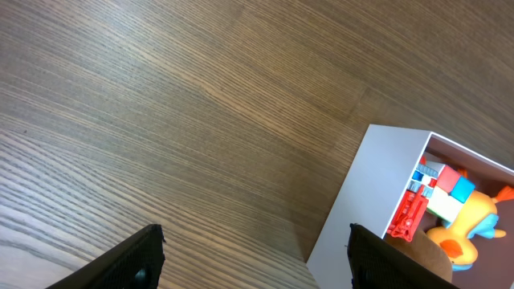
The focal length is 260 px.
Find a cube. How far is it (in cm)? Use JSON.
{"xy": [464, 187], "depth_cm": 28.1}
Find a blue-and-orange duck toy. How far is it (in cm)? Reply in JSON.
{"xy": [475, 221], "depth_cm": 29.8}
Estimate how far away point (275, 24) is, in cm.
27.5
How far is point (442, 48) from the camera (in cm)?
31.2
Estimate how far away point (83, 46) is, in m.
0.25
